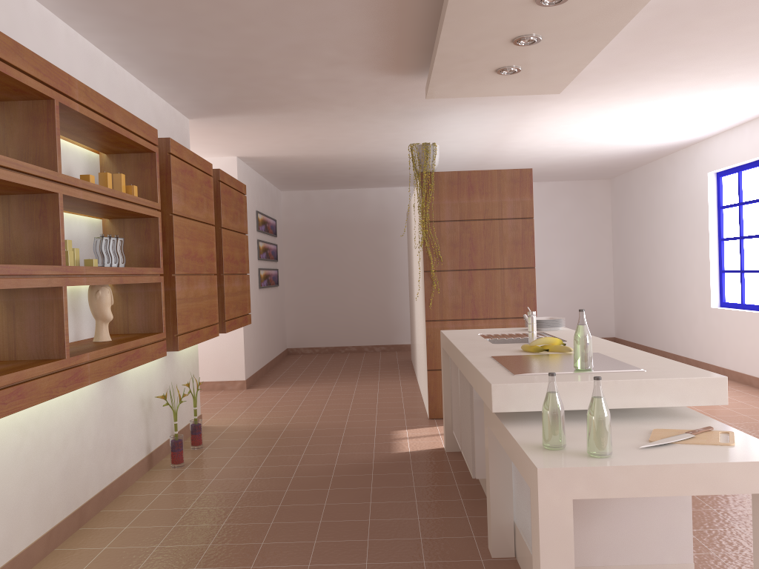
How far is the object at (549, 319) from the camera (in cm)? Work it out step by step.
Endpoints: (536, 320), (565, 320)
Physical size ≈ 18.2 cm
Size in pixels = 565 − 536 = 29 px
Focal length ≈ 660 px
Distance from the camera = focal length × physical size ÷ size in pixels = 660 × 18.2 ÷ 29 = 414.2 cm
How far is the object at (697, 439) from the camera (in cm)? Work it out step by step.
Endpoints: (650, 435), (734, 438)
Physical size ≈ 26.6 cm
Size in pixels = √((734 − 650)² + (438 − 435)²) = 84 px
Distance from the camera = focal length × physical size ÷ size in pixels = 660 × 26.6 ÷ 84 = 209.0 cm
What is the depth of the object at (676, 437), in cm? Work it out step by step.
Endpoints: (640, 448), (713, 427)
Physical size ≈ 23.6 cm
Size in pixels = √((713 − 640)² + (448 − 427)²) = 76 px
Distance from the camera = focal length × physical size ÷ size in pixels = 660 × 23.6 ÷ 76 = 204.9 cm
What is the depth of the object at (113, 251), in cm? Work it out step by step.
Endpoints: (111, 235), (115, 267)
Physical size ≈ 15.5 cm
Size in pixels = √((115 − 111)² + (267 − 235)²) = 32 px
Distance from the camera = focal length × physical size ÷ size in pixels = 660 × 15.5 ÷ 32 = 319.7 cm
